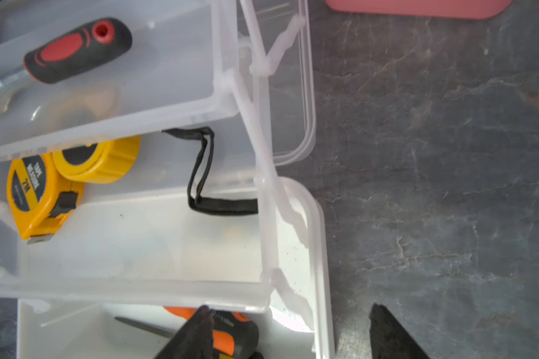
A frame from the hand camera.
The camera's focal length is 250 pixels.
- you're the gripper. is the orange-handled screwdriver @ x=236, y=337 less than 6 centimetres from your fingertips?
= No
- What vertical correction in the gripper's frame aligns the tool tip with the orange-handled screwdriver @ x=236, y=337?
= Down 10.7 centimetres
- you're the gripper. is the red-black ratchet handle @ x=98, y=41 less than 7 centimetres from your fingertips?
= No
